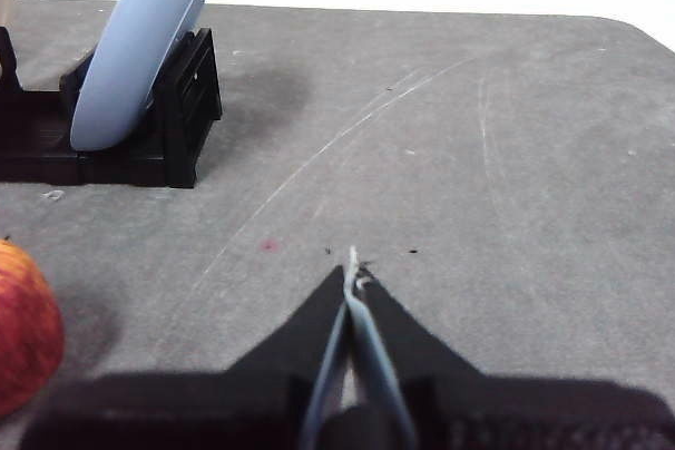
<question>What advance is still needed to bring the fingertips level with the apple @ (19, 329)?
A) 0.049 meters B) 0.102 meters</question>
<answer>A</answer>
<question>What forward advance puts the fingertips level with the blue plate @ (148, 27)?
A) 0.322 meters B) 0.167 meters</question>
<answer>B</answer>
<question>What's the left-right separation from the fingertips to the apple @ (19, 329)?
A) 0.131 meters left B) 0.131 meters right</question>
<answer>A</answer>
<question>Should the TCP slide left or right to align with the blue plate @ (148, 27)?
A) left B) right</question>
<answer>A</answer>
